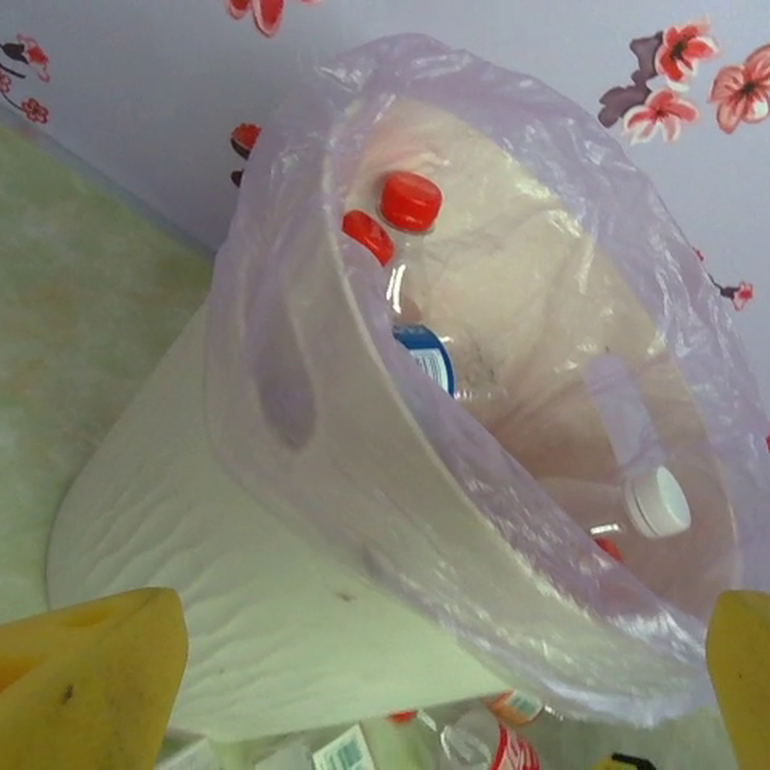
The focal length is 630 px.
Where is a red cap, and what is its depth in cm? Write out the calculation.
Location: (411, 199)
Opposite edges: (382, 193), (439, 211)
Apparent span = √((439 - 382)² + (211 - 193)²) = 60 px
Real span ≈ 3.0 cm
Depth = focal length · real span / apparent span = 630 · 3.0 / 60 = 31.5 cm
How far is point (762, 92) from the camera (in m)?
0.489
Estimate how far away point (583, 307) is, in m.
0.393
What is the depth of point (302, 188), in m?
0.193
